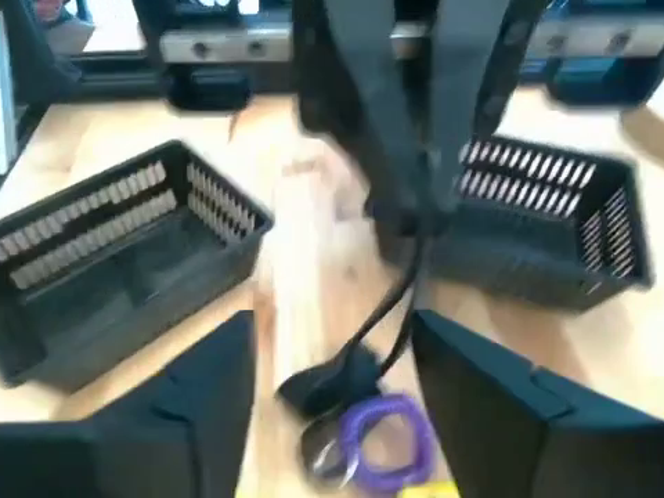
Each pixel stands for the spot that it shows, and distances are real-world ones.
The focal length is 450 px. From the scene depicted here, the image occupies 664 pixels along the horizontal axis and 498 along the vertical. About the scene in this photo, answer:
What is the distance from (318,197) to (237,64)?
0.601ft

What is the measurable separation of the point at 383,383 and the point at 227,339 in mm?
184

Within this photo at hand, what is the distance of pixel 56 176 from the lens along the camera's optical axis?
0.362m

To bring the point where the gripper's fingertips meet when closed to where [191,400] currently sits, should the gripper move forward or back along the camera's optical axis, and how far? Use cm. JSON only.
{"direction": "back", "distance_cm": 4.8}

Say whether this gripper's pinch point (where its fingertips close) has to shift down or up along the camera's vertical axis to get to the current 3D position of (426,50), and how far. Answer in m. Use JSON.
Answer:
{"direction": "up", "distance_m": 0.076}

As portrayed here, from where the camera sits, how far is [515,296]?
0.958ft

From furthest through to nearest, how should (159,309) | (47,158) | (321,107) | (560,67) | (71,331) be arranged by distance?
(47,158) → (71,331) → (159,309) → (560,67) → (321,107)

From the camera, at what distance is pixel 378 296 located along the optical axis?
29.4cm

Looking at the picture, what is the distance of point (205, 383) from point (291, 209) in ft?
0.930

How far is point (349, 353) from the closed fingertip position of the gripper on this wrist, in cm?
13.6

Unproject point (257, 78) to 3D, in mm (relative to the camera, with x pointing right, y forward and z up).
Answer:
(-30, 180, 69)

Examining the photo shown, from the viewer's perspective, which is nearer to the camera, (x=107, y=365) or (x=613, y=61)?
(x=613, y=61)

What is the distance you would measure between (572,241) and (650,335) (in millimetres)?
77

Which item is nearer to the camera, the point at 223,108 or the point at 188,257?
the point at 223,108

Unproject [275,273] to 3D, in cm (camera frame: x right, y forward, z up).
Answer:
(-3.8, 30.3, -1.6)

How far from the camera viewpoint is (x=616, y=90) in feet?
0.577

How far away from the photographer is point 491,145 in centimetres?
32.7

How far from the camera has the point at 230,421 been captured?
0.076m

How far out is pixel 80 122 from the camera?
413 millimetres

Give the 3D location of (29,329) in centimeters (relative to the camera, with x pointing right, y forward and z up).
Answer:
(-18.2, 25.6, -4.9)

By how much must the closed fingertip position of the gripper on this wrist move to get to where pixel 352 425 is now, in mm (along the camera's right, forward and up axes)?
(6, 96, -62)

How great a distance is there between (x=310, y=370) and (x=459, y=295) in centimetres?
11.5

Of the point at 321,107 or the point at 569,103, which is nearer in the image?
the point at 321,107

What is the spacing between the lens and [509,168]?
331mm

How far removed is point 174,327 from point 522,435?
0.786 ft

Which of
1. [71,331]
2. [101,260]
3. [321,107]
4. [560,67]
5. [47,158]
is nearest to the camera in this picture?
[321,107]

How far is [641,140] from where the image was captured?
1.330 feet
